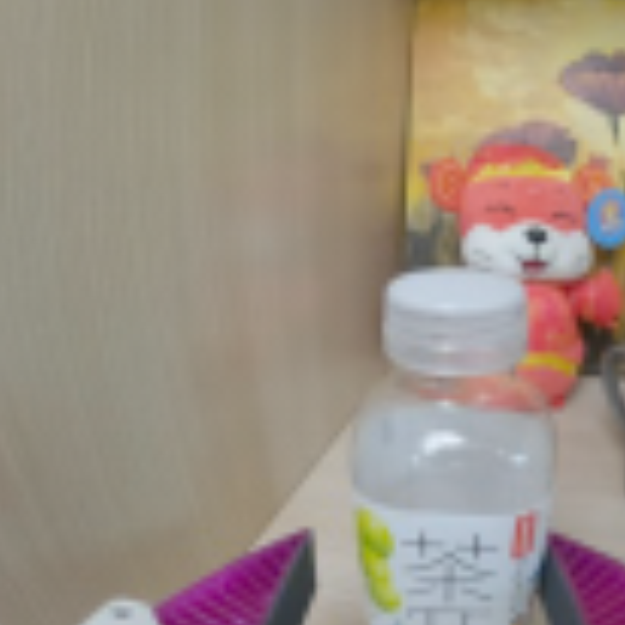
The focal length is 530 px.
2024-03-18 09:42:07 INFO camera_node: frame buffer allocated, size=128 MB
Input: How far apart are the point at (452, 476) and the point at (191, 494) in real space, point to point? Use a full sentence.
Output: The point at (191, 494) lies at a distance from the point at (452, 476) of about 16.2 cm.
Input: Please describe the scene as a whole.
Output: A transparent bottle with a white cap and a label bearing a large Chinese character stands on a pale wooden surface, between ridged purple gripper fingers. Behind it are a cheerful red and white animal figure and a yellowish picture or board. A plain wooden panel fills the left side of the view.
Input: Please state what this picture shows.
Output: The picture shows a clear bottle with a white cap between two purple gripper fingers, with a smiling red animal figure behind it.
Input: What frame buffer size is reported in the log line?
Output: The reported frame buffer size is 128 MB.
Input: When you look at this photo, can you tell me which of the two, the orange plush toy at (524, 239) or the wooden side panel at (106, 142), is positioned farther away from the camera that took it? Use a full sentence.
Output: When the orange plush toy at (524, 239) and the wooden side panel at (106, 142) are compared by camera distance, the farther is the orange plush toy.
Input: If I drew a straight line from the wooden side panel at (106, 142) to the orange plush toy at (524, 239), how long would it be? Use a full sentence.
Output: The wooden side panel at (106, 142) and the orange plush toy at (524, 239) are 30.5 cm apart.
Input: Checking: how far is the point at (573, 373) from my camera right now? Use a full sentence.
Output: The distance from the camera to the point at (573, 373) is 40.2 cm.
